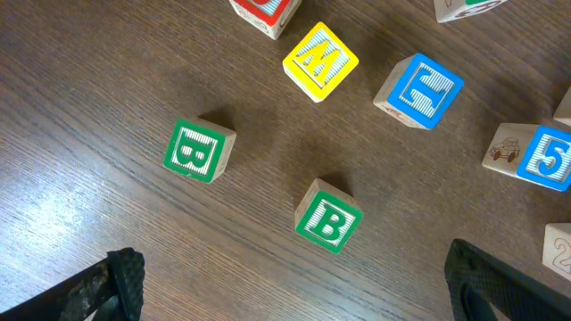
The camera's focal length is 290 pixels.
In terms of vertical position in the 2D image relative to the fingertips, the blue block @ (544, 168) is further up.
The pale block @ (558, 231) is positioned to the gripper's right.
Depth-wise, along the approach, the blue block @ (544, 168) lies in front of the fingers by 68 mm.
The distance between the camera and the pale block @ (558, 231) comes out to 184 mm.
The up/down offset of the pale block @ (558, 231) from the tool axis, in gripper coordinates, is 50 mm down.
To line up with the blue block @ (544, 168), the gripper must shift right.
